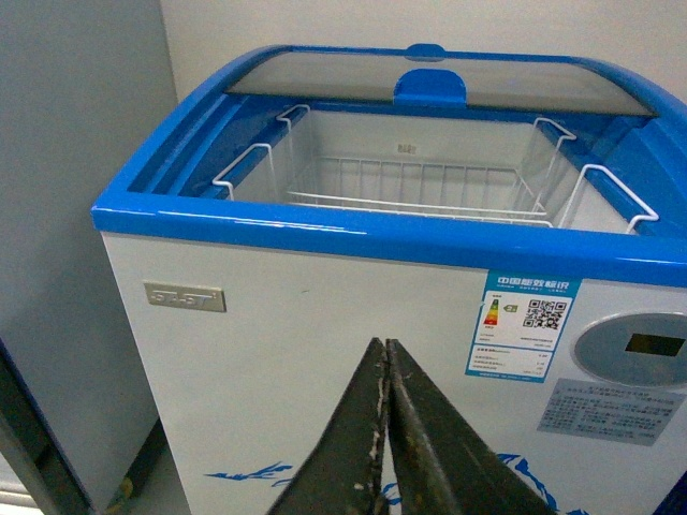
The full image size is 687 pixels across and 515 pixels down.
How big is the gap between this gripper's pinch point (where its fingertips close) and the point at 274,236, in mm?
219

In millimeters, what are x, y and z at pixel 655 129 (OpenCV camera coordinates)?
(322, -138, 437)

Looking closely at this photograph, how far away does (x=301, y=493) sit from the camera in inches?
2.29

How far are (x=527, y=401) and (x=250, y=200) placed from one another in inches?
14.10

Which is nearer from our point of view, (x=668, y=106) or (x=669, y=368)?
(x=669, y=368)

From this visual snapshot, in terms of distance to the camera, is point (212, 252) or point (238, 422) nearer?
point (212, 252)

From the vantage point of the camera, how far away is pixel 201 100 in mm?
452

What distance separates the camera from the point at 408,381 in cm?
8.1

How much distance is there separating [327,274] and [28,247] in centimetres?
44.5

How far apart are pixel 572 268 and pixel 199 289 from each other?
10.97 inches

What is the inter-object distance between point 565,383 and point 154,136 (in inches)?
16.35

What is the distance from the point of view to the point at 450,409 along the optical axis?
0.247ft

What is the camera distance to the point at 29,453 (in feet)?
1.933

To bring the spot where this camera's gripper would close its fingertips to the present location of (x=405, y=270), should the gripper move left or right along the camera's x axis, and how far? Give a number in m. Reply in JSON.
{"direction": "right", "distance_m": 0.036}

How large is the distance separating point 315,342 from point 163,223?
0.496 feet

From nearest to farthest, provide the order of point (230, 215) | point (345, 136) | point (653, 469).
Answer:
point (230, 215), point (653, 469), point (345, 136)

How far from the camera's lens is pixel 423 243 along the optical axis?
0.293 meters

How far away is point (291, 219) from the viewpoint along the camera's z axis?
30.8 cm

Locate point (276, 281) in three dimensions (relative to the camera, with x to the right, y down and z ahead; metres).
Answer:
(-0.051, 0.014, 0.331)

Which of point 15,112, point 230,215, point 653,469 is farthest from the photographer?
point 15,112

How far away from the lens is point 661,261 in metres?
0.276

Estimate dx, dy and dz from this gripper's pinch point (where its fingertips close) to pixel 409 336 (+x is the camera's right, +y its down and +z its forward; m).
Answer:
(0.044, 0.036, 0.237)

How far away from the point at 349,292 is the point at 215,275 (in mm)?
107

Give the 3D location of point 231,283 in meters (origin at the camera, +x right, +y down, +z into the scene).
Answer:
(-0.088, 0.016, 0.340)

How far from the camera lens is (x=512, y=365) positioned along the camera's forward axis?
34.0 cm

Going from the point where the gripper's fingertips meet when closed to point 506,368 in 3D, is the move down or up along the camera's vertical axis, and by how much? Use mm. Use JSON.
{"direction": "down", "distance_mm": 63}

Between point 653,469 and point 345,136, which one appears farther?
point 345,136
